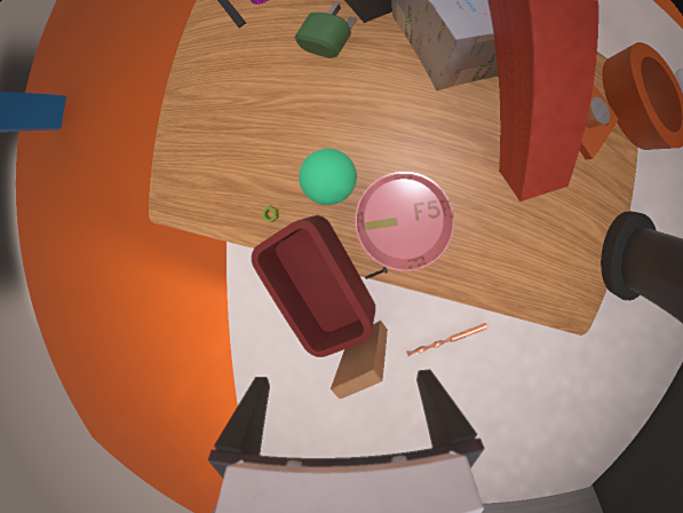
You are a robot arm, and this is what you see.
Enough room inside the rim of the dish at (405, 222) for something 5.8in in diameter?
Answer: no
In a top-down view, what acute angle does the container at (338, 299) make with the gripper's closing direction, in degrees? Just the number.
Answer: 62
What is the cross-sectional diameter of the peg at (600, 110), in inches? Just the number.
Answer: 0.9
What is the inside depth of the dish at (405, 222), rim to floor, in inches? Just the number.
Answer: 0.8
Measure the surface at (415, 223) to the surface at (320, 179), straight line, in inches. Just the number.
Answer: 3.2
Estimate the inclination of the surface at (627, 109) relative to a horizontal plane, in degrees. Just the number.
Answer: 90
